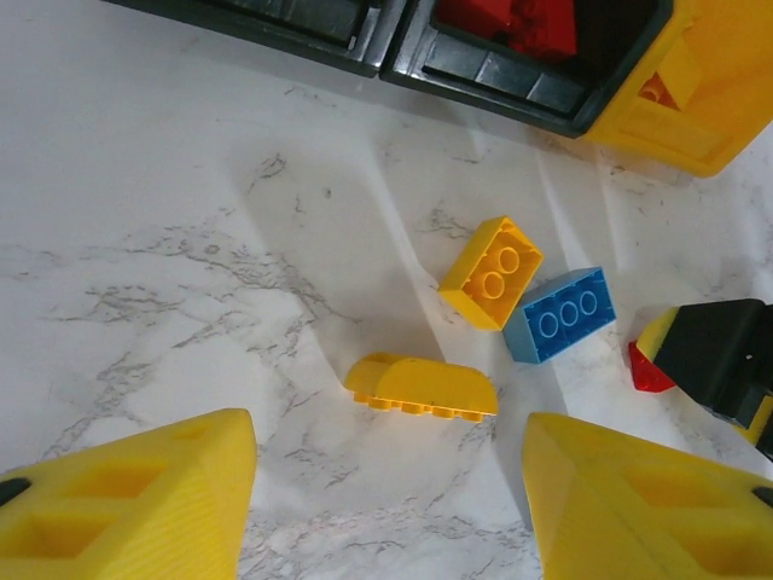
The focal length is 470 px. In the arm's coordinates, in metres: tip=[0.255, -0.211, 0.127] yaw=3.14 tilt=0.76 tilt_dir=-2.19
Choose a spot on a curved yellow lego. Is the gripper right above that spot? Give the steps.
Curved yellow lego: at (388, 381)
Where the gripper would land: (257, 376)
Gap right in the image ≈ 0.045 m
Gap up in the image ≈ -0.001 m
Image right, in the arm's axes = (cos(yaw), sin(yaw)) = (cos(3.14), sin(3.14)) = (-1.000, 0.002)
Image up, in the arm's axes = (-sin(yaw), cos(yaw)) = (-0.002, -1.000)
Move = gap right × image right + gap up × image up = 0.045 × (-1.000, 0.002) + (-0.001) × (-0.002, -1.000) = (-0.045, 0.001) m
Target = tip + move = (0.255, -0.211) + (-0.045, 0.001) = (0.210, -0.210) m
Distance to move = √((-0.045)² + 0.001²) = 0.045 m
Lined up (within 0.02 m)? 0.045 ≥ 0.02, so no
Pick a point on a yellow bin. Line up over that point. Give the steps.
Yellow bin: at (693, 103)
Where the gripper would land: (257, 376)
Gap right in the image ≈ 0.263 m
Gap up in the image ≈ 0.165 m
Image right, in the arm's axes = (cos(yaw), sin(yaw)) = (cos(3.14), sin(3.14)) = (-1.000, 0.002)
Image up, in the arm's axes = (-sin(yaw), cos(yaw)) = (-0.002, -1.000)
Move = gap right × image right + gap up × image up = 0.263 × (-1.000, 0.002) + 0.165 × (-0.002, -1.000) = (-0.263, -0.164) m
Target = tip + move = (0.255, -0.211) + (-0.263, -0.164) = (-0.008, -0.375) m
Distance to move = √((-0.263)² + (-0.164)²) = 0.310 m
Lined up to begin with (within 0.02 m)? 0.310 ≥ 0.02, so no
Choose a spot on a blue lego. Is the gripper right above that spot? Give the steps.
Blue lego: at (568, 308)
Where the gripper would land: (257, 376)
Gap right in the image ≈ 0.160 m
Gap up in the image ≈ 0.031 m
Image right, in the arm's axes = (cos(yaw), sin(yaw)) = (cos(3.14), sin(3.14)) = (-1.000, 0.002)
Image up, in the arm's axes = (-sin(yaw), cos(yaw)) = (-0.002, -1.000)
Move = gap right × image right + gap up × image up = 0.160 × (-1.000, 0.002) + 0.031 × (-0.002, -1.000) = (-0.160, -0.031) m
Target = tip + move = (0.255, -0.211) + (-0.160, -0.031) = (0.095, -0.242) m
Distance to move = √((-0.160)² + (-0.031)²) = 0.163 m
Lined up (within 0.02 m)? 0.163 ≥ 0.02, so no
